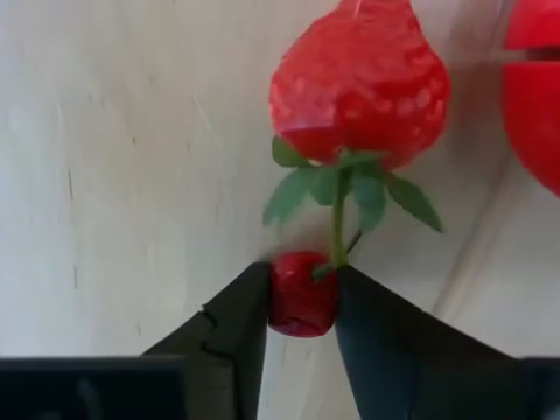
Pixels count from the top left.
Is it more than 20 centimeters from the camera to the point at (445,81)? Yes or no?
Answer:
No.
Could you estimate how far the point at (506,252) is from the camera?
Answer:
The depth is 10.7 centimeters.
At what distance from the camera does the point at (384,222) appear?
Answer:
About 10.2 centimeters.
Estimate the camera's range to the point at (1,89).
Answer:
About 8.5 centimeters from the camera.
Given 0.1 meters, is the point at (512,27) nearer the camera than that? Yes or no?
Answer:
Yes.
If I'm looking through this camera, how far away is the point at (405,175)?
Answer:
Approximately 9.6 centimeters.
